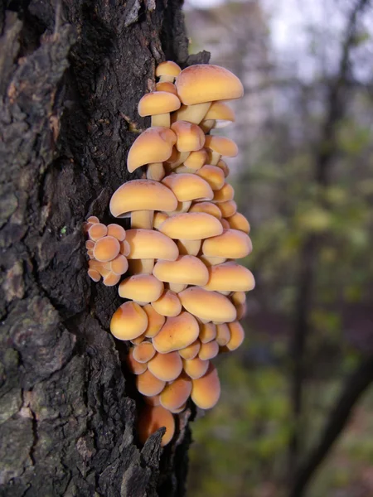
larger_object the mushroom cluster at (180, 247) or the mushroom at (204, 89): The mushroom cluster.
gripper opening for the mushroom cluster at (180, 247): 0.092m.
